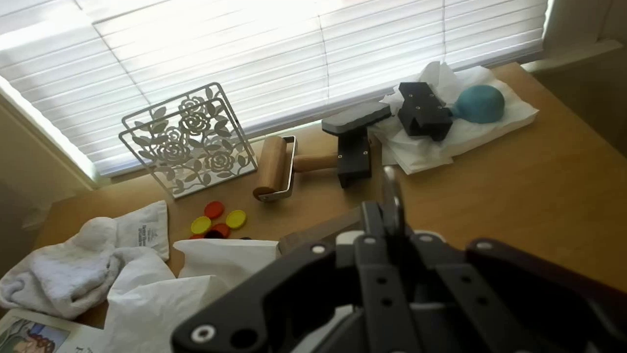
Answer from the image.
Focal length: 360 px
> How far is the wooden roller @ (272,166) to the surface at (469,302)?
~50.0 cm
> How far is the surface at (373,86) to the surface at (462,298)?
~63.3 cm
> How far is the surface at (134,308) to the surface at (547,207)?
~52.8 cm
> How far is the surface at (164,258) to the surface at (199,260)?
~6.6 cm
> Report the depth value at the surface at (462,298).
~9.0 cm
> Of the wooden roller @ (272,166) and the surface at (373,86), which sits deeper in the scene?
the surface at (373,86)
